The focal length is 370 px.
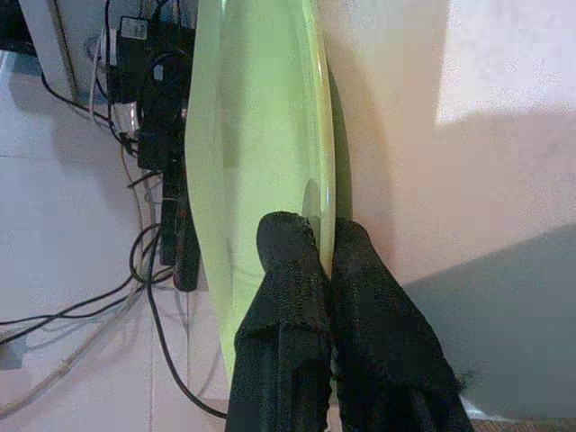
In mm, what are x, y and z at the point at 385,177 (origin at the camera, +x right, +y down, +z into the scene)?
(25, -11, 95)

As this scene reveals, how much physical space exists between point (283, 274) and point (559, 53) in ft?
0.217

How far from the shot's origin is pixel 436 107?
0.085 m

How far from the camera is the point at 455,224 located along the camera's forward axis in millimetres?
80

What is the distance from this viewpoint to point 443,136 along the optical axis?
83mm

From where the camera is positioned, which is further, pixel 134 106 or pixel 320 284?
pixel 134 106

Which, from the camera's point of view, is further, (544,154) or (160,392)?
(160,392)

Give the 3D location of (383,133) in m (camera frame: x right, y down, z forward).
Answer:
(0.025, -0.023, 0.095)

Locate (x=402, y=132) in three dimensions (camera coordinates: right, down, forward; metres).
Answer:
(0.029, -0.022, 0.091)

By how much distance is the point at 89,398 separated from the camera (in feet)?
1.614

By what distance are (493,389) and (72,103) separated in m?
0.736

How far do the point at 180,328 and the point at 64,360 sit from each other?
159 millimetres

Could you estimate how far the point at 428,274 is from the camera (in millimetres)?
85

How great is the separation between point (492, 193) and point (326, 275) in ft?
0.128

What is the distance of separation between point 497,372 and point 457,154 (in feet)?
0.152

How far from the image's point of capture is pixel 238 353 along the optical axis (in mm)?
64

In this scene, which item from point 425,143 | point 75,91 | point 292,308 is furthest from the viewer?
point 75,91

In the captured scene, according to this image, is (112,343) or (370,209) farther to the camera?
(112,343)

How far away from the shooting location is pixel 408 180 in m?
0.089

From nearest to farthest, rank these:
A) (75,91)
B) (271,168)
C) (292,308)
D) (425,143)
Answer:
(292,308), (425,143), (271,168), (75,91)

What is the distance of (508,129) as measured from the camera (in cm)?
7.2

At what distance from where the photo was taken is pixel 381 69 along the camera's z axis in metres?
0.097
